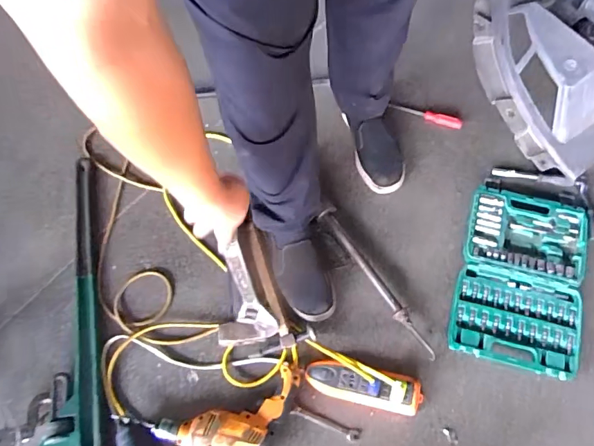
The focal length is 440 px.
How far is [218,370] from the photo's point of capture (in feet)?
2.969

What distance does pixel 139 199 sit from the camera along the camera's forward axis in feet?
3.564

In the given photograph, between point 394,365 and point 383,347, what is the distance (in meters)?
0.043

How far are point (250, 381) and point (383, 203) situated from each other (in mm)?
502

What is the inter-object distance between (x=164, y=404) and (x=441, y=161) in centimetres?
84.4

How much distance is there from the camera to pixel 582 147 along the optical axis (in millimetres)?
672

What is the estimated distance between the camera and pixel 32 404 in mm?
852

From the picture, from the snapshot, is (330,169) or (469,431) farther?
(330,169)

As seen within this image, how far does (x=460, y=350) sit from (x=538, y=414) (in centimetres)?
19.5

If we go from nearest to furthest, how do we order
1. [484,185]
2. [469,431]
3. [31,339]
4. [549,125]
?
[549,125], [469,431], [31,339], [484,185]

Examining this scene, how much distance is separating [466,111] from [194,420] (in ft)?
3.181

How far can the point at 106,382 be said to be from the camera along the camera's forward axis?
88.0 cm

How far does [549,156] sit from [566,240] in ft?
1.274

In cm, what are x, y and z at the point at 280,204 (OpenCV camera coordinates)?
(-3.2, -3.0, 84.0)

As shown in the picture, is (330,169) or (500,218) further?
(330,169)

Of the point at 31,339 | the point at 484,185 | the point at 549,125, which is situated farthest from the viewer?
the point at 484,185

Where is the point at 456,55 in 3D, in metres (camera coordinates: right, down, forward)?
(0.417, -0.430, 1.195)

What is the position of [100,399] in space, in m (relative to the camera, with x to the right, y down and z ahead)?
(-0.399, 0.361, 0.859)

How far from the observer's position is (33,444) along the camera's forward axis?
81.5 centimetres

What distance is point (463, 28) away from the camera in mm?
1207

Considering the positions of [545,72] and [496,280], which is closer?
[545,72]

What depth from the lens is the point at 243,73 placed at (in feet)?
1.972

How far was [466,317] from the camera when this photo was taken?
90.0 centimetres
